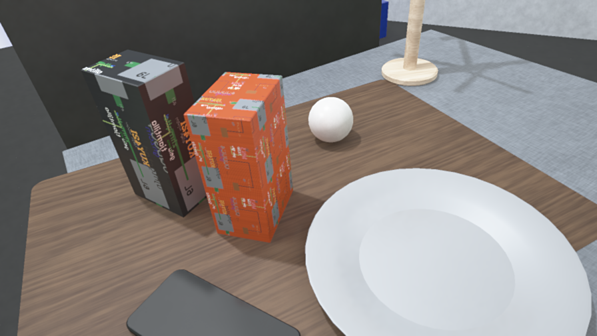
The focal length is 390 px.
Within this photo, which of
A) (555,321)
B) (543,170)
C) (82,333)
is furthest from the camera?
(543,170)

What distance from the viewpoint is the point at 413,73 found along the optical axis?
0.728m

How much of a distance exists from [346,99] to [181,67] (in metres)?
0.356

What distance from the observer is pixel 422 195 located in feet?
1.546

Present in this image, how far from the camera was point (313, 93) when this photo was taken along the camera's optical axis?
71.9 cm

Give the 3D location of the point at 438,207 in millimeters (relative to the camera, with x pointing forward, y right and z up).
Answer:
(459, 166, -46)

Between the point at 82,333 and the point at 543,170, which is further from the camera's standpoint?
the point at 543,170

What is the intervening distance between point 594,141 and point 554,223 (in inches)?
8.00

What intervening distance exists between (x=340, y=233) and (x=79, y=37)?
2.056 feet

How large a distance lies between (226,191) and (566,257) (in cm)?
34.4

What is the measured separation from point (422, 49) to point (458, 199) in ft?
1.633

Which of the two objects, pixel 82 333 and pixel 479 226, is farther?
pixel 479 226

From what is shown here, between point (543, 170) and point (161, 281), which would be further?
point (543, 170)

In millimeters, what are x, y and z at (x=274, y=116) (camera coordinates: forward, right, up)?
(401, -25, 54)

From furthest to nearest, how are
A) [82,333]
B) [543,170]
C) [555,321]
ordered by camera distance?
[543,170]
[82,333]
[555,321]

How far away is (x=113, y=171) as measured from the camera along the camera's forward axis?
0.567 metres

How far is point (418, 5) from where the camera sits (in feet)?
2.179

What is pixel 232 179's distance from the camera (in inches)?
15.39

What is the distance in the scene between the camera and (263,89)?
1.259 ft

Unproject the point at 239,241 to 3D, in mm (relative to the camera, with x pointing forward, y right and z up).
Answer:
(444, -68, -85)

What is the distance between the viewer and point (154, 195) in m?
0.489

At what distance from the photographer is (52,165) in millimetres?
2185

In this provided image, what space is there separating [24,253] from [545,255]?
194.9 cm
